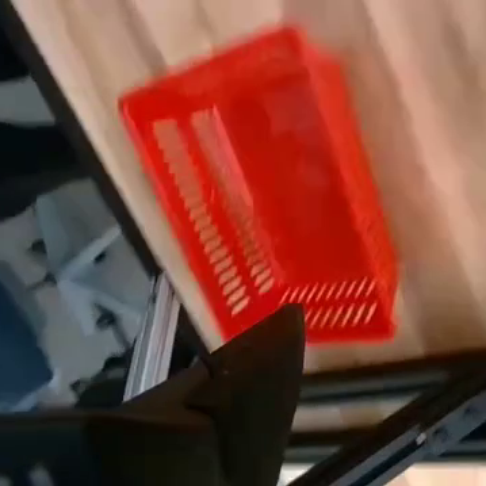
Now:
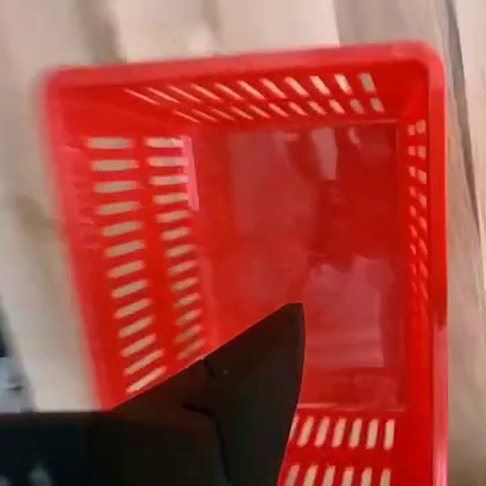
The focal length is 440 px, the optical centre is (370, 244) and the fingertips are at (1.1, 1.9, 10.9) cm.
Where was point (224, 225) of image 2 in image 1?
[244, 160]
